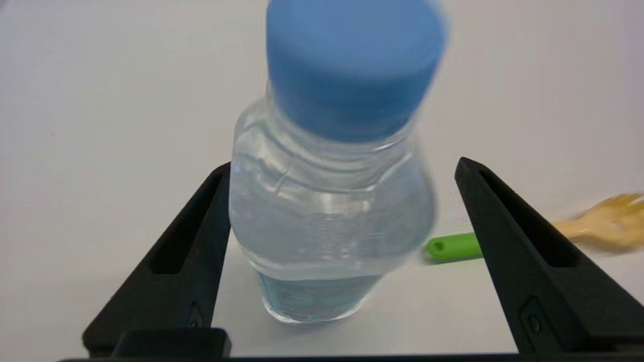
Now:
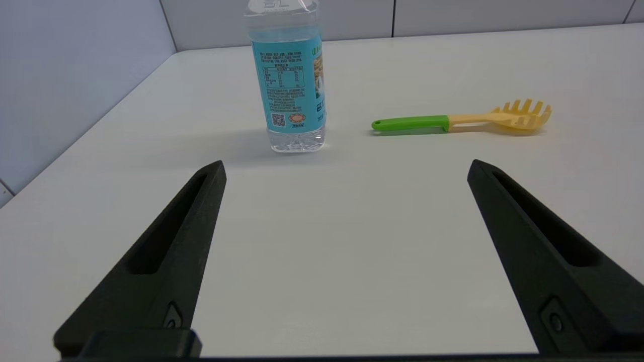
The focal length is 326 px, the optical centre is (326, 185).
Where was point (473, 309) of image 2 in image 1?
out of view
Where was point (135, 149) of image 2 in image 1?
out of view
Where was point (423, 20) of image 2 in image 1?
out of view
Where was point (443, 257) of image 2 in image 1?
out of view
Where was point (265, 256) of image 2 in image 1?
out of view
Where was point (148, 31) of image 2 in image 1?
out of view
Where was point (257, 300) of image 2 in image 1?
out of view
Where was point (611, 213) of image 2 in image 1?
out of view
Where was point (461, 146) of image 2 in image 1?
hidden
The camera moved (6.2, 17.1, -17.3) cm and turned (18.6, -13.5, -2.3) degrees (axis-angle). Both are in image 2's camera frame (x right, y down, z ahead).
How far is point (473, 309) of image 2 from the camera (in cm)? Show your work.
Match in image 1: out of view, so can't triangulate
Depth by eye ≈ 18.9 cm
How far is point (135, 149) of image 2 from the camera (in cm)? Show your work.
Match in image 1: out of view, so can't triangulate
Depth by eye ≈ 35.2 cm
